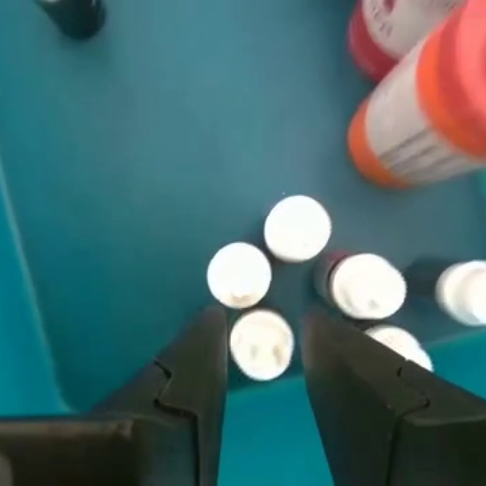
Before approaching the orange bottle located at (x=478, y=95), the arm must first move 3.7 cm right and 5.4 cm up.
